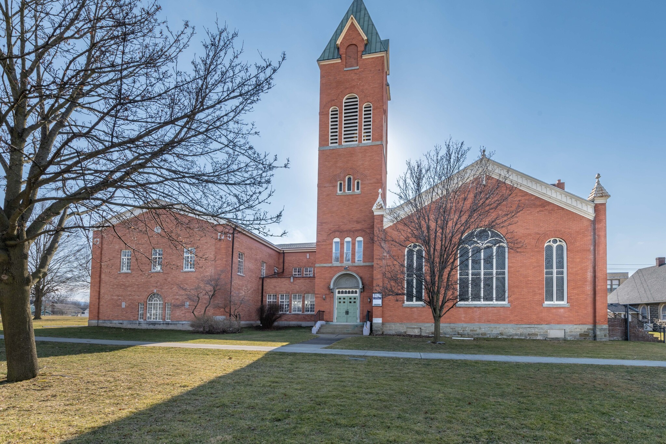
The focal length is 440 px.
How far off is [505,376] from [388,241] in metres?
14.3

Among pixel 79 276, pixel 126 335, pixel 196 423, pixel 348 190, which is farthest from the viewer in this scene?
pixel 79 276

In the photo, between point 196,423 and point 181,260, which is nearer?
point 196,423

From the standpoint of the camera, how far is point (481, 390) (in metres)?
9.45

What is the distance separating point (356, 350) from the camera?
1695 centimetres

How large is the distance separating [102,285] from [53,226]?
25943 millimetres

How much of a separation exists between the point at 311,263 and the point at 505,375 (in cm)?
3369

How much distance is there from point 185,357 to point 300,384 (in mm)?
5979

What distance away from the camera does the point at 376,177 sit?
31.2 meters

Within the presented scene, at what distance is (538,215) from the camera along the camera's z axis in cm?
2572

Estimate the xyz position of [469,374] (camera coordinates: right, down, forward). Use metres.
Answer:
(3.58, 4.01, 11.52)

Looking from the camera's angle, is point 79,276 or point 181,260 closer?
point 181,260

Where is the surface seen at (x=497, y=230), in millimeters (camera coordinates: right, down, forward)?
(9767, 511, 25938)

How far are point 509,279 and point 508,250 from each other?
1.69 meters

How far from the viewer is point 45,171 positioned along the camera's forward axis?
8.34 m

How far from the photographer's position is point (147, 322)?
32812 millimetres

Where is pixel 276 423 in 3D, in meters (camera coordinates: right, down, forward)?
(-0.86, 3.08, 6.68)

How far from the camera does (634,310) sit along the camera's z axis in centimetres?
2553

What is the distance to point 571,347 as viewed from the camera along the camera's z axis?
19.5m

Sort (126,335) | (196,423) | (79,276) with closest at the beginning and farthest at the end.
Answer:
(196,423), (126,335), (79,276)

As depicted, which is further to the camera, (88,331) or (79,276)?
(79,276)

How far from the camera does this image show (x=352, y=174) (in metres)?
31.7

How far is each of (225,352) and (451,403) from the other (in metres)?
9.55
